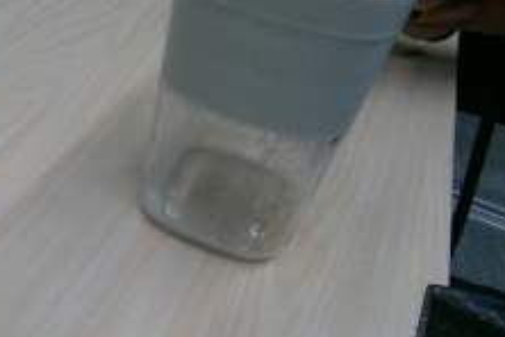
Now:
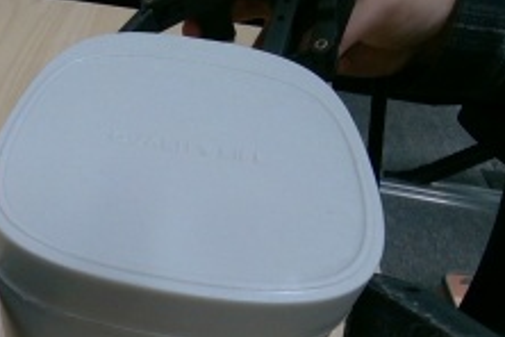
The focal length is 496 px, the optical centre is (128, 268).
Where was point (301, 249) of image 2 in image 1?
out of view
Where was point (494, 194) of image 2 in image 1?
out of view
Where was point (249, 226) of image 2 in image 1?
out of view
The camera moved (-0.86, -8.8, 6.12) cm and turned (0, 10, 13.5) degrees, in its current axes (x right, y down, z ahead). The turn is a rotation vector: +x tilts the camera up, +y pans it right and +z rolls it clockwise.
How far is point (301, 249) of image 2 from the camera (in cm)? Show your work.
Match in image 1: out of view, so can't triangulate
Depth ≈ 7.4 cm
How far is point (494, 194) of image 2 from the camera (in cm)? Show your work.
Match in image 1: out of view, so can't triangulate
Depth ≈ 136.1 cm
